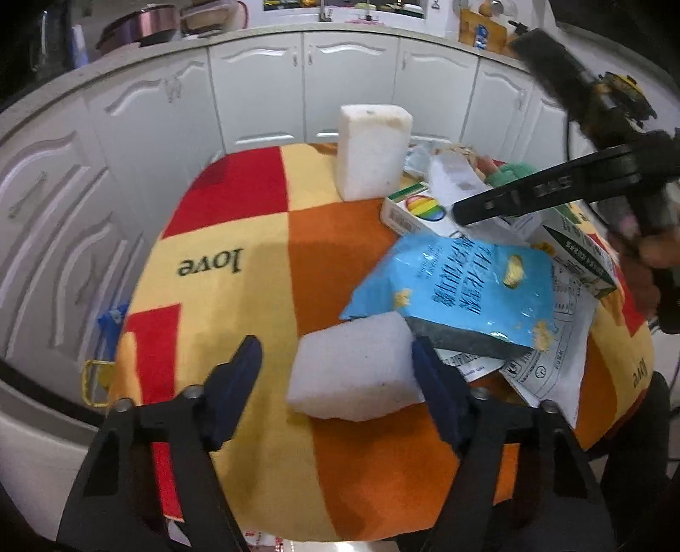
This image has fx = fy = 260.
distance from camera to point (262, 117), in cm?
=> I'd estimate 113.7 centimeters.
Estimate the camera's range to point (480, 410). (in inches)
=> Depth: 2.4 inches.
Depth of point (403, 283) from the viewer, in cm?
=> The depth is 13.2 centimeters.
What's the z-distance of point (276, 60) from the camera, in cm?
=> 89.3 centimeters from the camera.
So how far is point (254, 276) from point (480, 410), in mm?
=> Somewhere around 165 millimeters.
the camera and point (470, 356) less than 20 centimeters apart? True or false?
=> true
